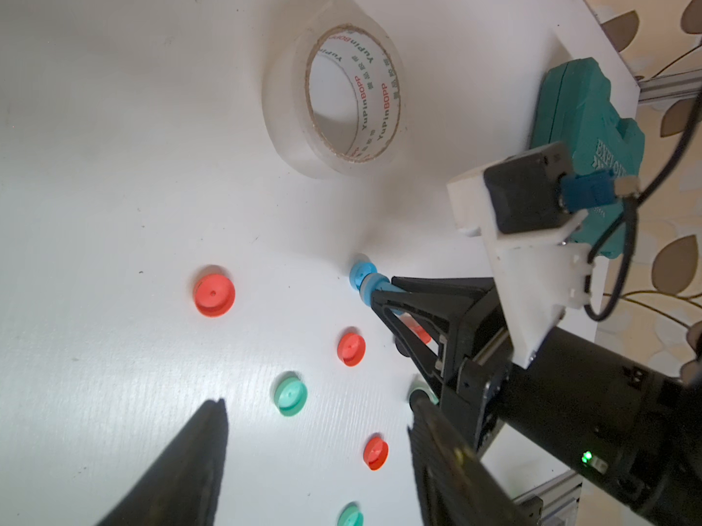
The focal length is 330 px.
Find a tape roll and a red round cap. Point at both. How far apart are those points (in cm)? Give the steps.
Tape roll: pixel (332, 95), depth ≈ 25.6 cm
Red round cap: pixel (215, 293), depth ≈ 21.8 cm
Gap in the image plane ≈ 16.0 cm
Depth gap = 25.6 - 21.8 = 3.8 cm
Distance = sqrt(gap in the image plane^2 + depth gap^2) = sqrt(16.0^2 + 3.8^2) = 16.4 cm
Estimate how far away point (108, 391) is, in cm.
19.2
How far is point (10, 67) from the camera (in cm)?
15.7
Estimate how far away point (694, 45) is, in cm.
55.9
